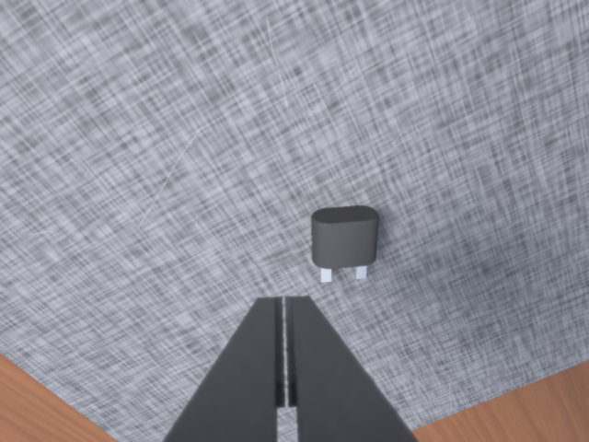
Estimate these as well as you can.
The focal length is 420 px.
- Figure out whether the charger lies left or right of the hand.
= right
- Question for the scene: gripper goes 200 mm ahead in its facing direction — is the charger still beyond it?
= No
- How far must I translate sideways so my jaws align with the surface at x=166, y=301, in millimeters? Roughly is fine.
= 76 to the left
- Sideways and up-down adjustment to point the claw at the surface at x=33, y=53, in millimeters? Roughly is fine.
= 114 to the left, 64 up
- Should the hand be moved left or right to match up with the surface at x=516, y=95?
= right
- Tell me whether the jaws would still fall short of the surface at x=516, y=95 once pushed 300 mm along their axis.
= No
